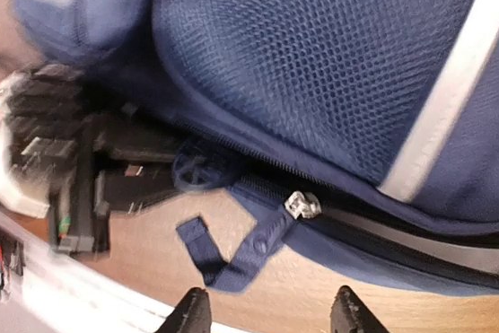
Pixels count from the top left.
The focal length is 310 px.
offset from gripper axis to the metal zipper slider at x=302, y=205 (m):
0.015 right, 0.005 up
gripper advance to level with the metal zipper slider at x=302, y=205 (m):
0.049
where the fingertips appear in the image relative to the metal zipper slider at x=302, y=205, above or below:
below
